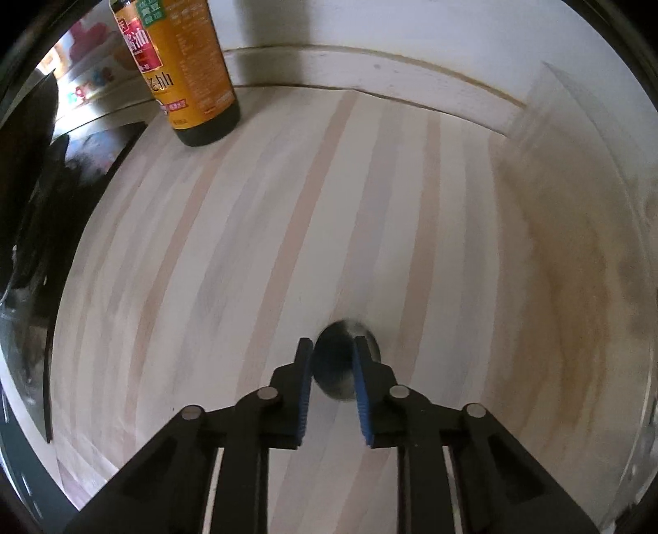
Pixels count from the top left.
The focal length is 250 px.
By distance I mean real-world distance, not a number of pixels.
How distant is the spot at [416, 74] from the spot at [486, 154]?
9.1 cm

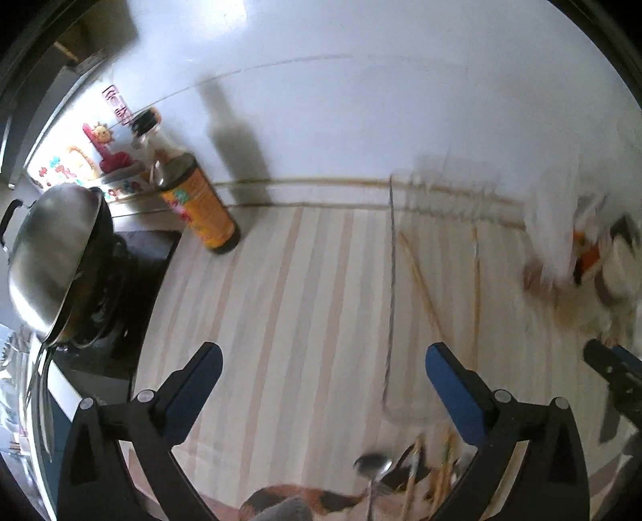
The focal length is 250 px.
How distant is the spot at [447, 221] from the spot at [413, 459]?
32.4 cm

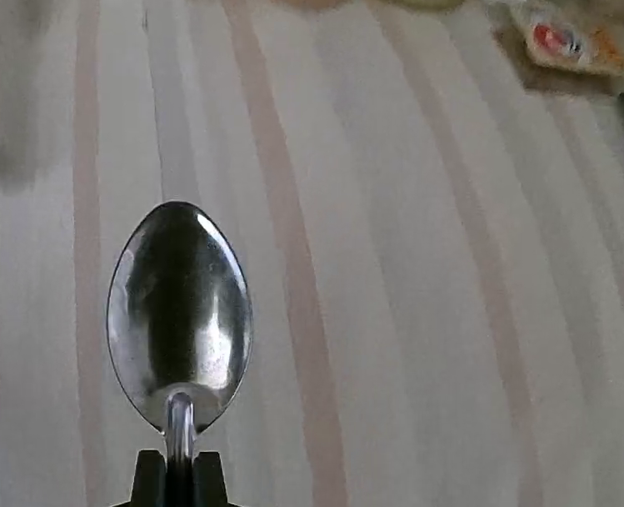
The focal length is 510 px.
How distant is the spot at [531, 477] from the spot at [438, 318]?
7.6 cm

